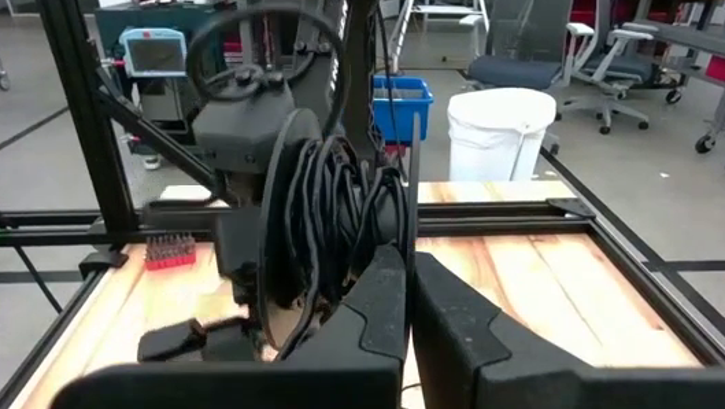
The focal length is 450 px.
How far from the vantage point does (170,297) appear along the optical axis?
56.9cm

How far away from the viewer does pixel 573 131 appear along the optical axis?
3201mm

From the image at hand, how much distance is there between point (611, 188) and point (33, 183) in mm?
3129

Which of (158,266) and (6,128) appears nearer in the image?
(158,266)

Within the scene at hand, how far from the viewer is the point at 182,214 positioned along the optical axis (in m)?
0.701

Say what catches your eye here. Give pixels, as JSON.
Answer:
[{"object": "coiled cord", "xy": [324, 218]}]

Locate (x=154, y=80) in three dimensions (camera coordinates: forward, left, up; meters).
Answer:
(2.394, 1.135, 0.677)

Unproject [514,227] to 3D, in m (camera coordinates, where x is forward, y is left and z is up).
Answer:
(0.696, -0.240, -0.035)

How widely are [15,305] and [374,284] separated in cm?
202.1

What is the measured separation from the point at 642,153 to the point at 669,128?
0.653m

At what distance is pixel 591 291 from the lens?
58.3cm

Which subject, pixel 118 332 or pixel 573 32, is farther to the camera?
pixel 573 32

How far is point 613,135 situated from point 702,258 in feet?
4.817

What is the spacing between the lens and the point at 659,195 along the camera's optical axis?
93.63 inches

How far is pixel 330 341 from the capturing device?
0.063m

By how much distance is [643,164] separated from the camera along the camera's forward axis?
2.720 m

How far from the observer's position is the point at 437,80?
4.108m

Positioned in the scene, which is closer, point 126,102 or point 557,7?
point 126,102
